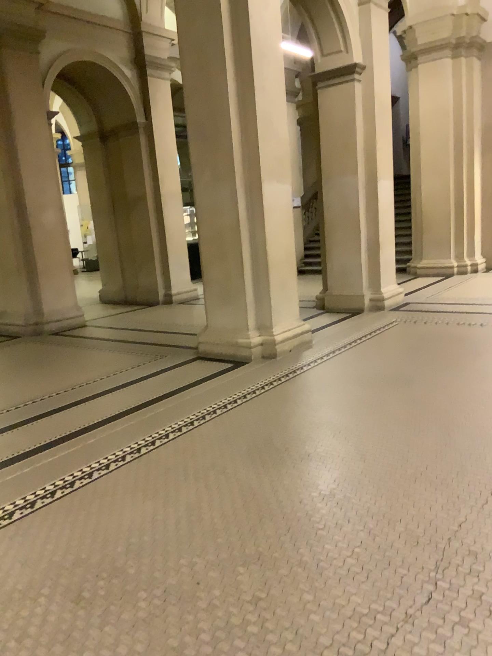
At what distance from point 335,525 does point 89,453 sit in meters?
1.76

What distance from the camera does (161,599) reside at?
2066 millimetres

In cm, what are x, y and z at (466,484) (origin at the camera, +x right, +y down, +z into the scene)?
(110, 81, 271)

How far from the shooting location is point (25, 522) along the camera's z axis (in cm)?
271

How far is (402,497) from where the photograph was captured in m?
2.64

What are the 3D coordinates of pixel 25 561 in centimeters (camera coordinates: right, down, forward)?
(-96, 105, 238)

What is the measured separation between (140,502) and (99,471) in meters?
0.53

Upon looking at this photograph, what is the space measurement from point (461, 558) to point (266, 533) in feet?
2.66

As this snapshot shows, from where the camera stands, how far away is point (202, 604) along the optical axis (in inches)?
79.6

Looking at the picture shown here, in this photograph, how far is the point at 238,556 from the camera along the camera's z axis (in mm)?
2291

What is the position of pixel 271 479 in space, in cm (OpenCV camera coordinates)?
(14, 85, 294)

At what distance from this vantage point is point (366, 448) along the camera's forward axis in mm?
3217

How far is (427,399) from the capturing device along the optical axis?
3941mm

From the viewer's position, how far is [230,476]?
9.90ft

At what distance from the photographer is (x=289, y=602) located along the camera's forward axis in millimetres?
1991

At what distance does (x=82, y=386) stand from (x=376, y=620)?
3690 mm
